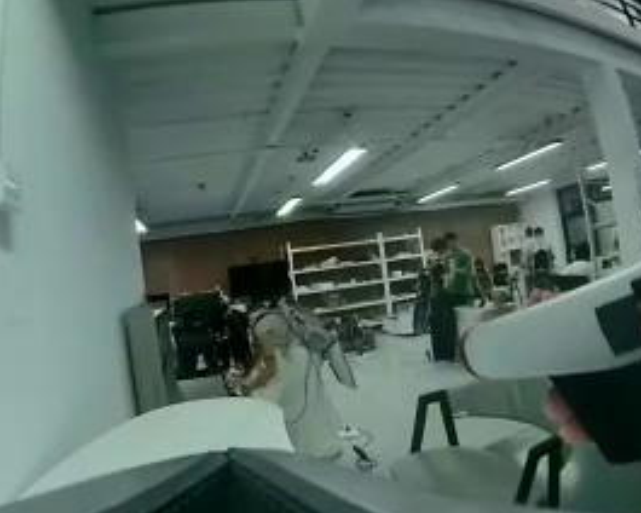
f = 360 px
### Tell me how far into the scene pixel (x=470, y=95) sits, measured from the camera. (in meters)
3.69 meters.

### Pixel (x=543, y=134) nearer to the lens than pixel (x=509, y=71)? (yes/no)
No.

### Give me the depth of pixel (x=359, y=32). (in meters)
1.97 meters.

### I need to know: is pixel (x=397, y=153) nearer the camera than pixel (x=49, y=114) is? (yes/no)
No.

